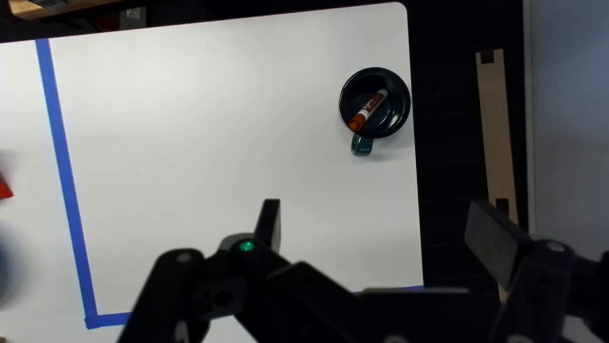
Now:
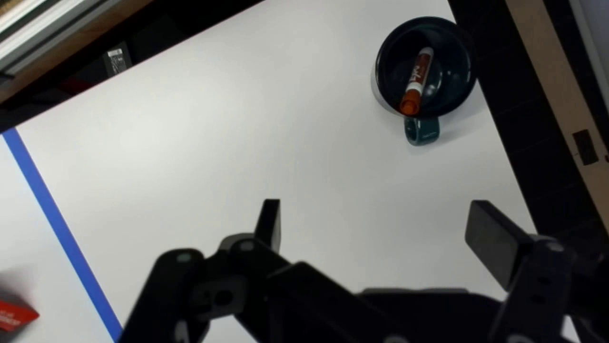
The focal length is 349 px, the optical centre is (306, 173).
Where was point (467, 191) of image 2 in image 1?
[385, 203]
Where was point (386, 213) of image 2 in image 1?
[319, 200]
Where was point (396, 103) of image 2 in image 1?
[347, 119]
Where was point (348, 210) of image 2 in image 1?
[292, 189]
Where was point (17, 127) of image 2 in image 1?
[50, 39]
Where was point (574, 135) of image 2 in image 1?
[497, 200]
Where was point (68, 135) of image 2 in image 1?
[91, 59]
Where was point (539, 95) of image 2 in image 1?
[480, 159]
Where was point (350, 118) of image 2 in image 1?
[316, 121]
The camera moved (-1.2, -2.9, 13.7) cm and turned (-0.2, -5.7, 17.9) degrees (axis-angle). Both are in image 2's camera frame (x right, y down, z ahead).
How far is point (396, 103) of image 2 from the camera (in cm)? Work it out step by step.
In image 1: (347, 119)
Lens distortion: small
Without the rotation = (347, 119) rotated by (0.2, 5.7, -17.9) degrees = (363, 101)
Parallax in x = 363 − 396 = -33 px
Pixels from centre = 363 − 306 = 57 px
Depth = (focal length × move right − pixels from centre × move ahead) / parallax = (349 × (-1.2) − 57 × 13.7) / (-33) = (-418.8 − 780.9) / (-33) = -1199.7 / (-33) = 36.4 cm
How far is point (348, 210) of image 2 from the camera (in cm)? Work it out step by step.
In image 1: (292, 189)
Lens distortion: small
Without the rotation = (292, 189) rotated by (0.2, 5.7, -17.9) degrees = (332, 186)
Parallax in y = 186 − 210 = -24 px
Pixels from centre = 186 − 173 = 13 px
Depth = (focal length × move down − pixels from centre × move ahead) / parallax = (349 × (-2.9) − 13 × 13.7) / (-24) = (-1012.1 − 178.1) / (-24) = -1190.2 / (-24) = 49.6 cm
